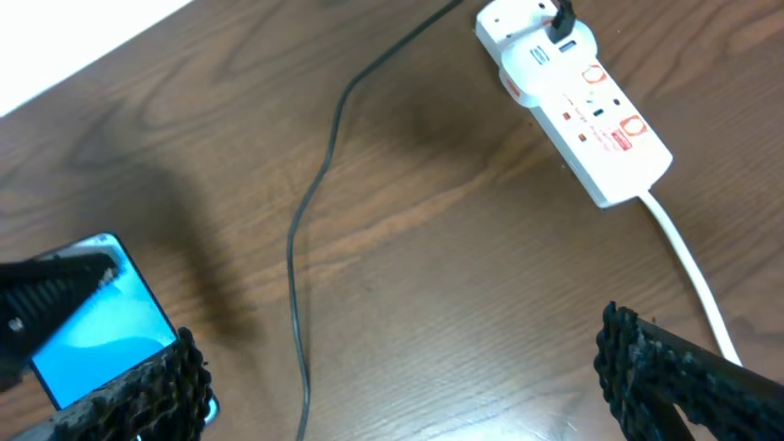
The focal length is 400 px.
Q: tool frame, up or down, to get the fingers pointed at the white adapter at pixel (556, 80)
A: up
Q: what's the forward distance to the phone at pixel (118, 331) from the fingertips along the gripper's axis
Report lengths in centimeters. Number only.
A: 13.8
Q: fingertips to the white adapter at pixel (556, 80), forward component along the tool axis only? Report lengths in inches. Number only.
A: 9.8
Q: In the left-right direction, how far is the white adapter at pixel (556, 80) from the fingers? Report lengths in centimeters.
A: right by 12.8
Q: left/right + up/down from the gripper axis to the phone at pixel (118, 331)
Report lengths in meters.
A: left by 0.184 / down by 0.109
